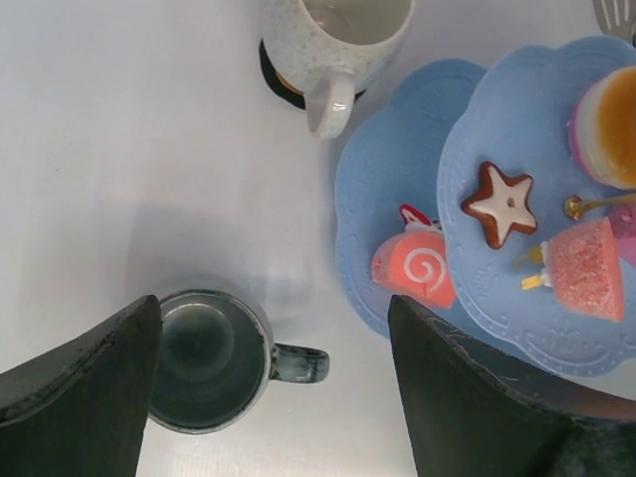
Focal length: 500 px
Going 0.2 meters along the direction the fingers point: short of the white mug seen at (337, 10) still? Write 1 for yes and 0 for no. -> 1
Need the left-right offset of the white mug seen at (337, 10) wrt the fingertips. -> right 0.045 meters
The dark coaster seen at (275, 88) — how far ahead of the fingertips along the approach axis? -> 0.250 meters
